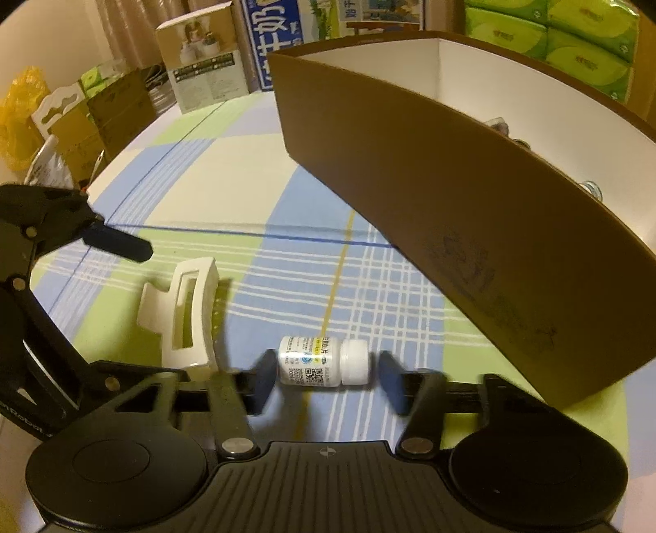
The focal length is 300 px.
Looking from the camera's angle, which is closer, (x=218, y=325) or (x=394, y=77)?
(x=218, y=325)

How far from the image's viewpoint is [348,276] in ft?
0.710

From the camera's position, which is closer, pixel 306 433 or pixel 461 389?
pixel 461 389

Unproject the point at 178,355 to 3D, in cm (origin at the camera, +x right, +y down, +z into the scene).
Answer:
(-8.4, 4.1, 15.8)

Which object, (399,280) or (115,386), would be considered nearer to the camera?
(115,386)

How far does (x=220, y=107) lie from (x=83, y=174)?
2.863 feet

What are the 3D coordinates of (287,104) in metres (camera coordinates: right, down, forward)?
(-0.035, -0.163, 0.244)

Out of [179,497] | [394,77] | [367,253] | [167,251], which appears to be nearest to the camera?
[179,497]

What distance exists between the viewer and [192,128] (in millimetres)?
411

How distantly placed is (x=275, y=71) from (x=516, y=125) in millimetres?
282

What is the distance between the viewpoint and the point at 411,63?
301 millimetres

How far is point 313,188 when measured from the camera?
0.910 ft

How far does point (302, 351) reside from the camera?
156 millimetres

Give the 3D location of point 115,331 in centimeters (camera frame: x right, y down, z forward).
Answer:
(-17.3, 4.0, 20.6)

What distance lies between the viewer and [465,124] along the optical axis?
108 mm

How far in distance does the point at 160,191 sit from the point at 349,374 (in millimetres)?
306

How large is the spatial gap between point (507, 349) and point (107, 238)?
10.31 inches

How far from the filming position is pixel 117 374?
0.341 feet

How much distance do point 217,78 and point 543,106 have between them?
0.501 m

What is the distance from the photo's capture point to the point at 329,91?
0.591 feet

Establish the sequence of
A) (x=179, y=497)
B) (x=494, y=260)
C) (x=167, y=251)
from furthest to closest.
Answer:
(x=167, y=251)
(x=494, y=260)
(x=179, y=497)

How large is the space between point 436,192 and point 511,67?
26.3 centimetres

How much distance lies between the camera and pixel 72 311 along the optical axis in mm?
224
